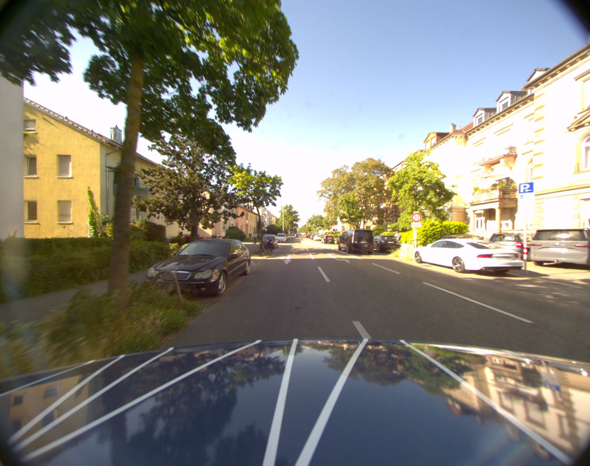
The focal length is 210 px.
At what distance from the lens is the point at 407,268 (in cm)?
1079

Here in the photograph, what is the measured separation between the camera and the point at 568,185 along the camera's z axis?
1371 cm

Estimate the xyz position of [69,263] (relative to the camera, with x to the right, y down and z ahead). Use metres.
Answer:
(-6.57, 0.81, 6.01)

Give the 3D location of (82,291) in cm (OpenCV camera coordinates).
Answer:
(-598, 157, 579)

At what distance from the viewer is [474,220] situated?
68.3 feet

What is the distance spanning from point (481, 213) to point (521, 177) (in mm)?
4703

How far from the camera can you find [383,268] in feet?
34.4

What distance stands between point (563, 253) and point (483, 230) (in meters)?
14.5

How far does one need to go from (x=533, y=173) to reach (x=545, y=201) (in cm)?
240

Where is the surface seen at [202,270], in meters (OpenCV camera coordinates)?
(-2.30, 0.85, 5.08)

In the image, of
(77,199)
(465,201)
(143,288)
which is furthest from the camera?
(465,201)

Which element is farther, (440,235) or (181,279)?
(440,235)

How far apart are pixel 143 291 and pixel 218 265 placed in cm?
179

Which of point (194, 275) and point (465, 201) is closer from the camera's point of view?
point (194, 275)

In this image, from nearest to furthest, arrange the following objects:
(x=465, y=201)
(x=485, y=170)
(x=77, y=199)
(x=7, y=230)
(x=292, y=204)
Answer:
(x=7, y=230) → (x=77, y=199) → (x=485, y=170) → (x=465, y=201) → (x=292, y=204)

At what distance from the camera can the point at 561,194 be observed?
14048mm

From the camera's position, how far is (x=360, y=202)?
3478 cm

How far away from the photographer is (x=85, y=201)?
1423 centimetres

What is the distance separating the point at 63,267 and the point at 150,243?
32.9 feet

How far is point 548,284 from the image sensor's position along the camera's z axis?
7.50 metres

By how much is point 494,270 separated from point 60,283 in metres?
13.8

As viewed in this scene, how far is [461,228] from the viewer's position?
1943 cm

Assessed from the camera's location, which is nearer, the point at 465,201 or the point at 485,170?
the point at 485,170
